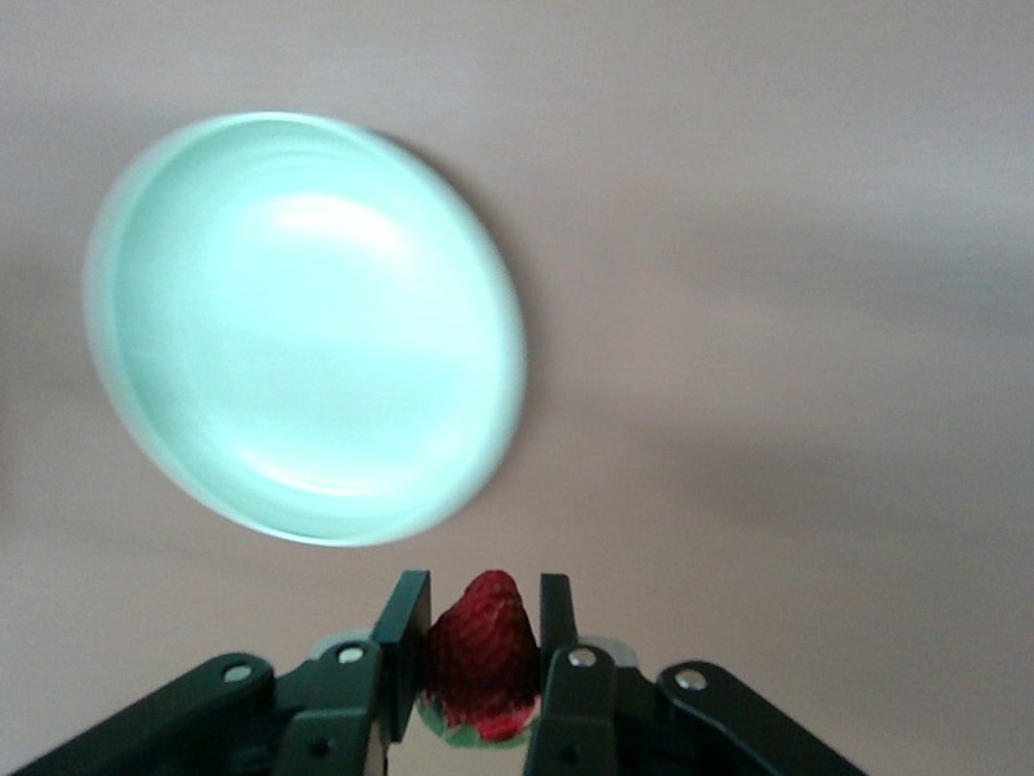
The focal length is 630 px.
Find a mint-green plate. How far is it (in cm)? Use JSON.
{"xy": [307, 335], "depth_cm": 30.0}
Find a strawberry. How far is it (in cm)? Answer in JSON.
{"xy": [479, 647], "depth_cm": 13.7}
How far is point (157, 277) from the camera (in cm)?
29.6
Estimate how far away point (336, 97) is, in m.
0.268
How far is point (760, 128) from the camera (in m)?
0.245
